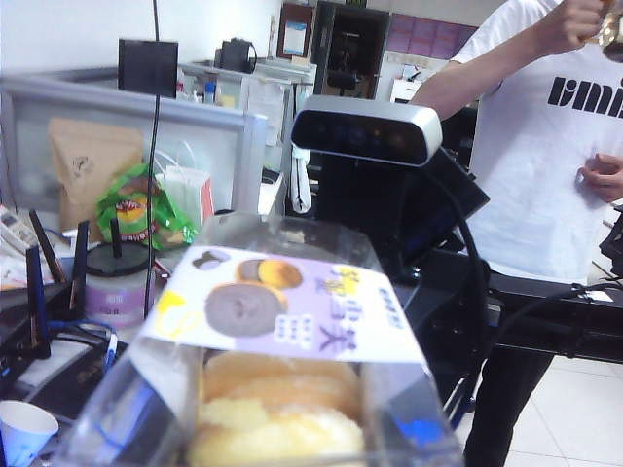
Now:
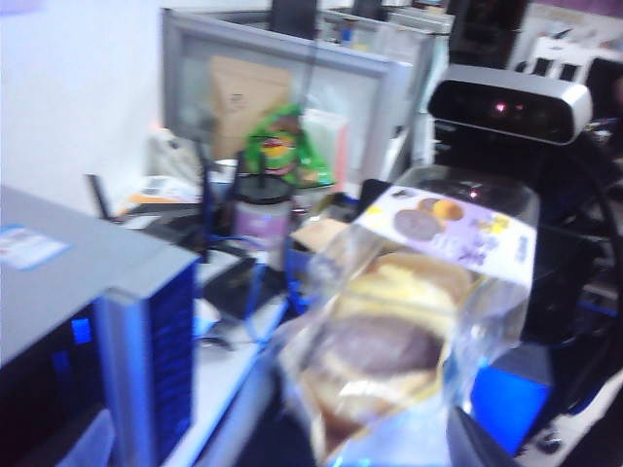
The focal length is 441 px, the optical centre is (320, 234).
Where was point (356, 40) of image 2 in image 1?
[220, 92]
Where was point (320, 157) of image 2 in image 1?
[184, 215]
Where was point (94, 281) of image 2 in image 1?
out of view
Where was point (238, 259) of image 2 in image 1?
[86, 347]
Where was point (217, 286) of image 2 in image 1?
[59, 385]
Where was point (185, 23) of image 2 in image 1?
[17, 86]
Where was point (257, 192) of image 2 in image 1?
[112, 262]
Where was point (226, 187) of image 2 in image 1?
[73, 262]
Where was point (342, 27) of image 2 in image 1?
[204, 80]
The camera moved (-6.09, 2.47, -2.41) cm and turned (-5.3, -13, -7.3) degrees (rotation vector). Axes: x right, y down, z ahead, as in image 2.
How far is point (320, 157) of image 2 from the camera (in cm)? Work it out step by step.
Match in image 1: (184, 215)
Lens distortion: small
Corrected for the turn = (184, 215) rotated by (5.3, 13, 7.3) degrees = (293, 165)
Shift in x = 293 − 320 = -27 px
Pixels from centre = 293 − 320 = -27 px
Depth = (focal length × move right − pixels from centre × move ahead) / shift = (441 × (-6.09) − (-27) × (-2.41)) / (-27) = (-2685.69 − 65.07) / (-27) = -2750.76 / (-27) = 101.9 cm
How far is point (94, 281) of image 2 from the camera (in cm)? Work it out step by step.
Match in image 1: out of view, so can't triangulate
Depth by eye ≈ 34.8 cm
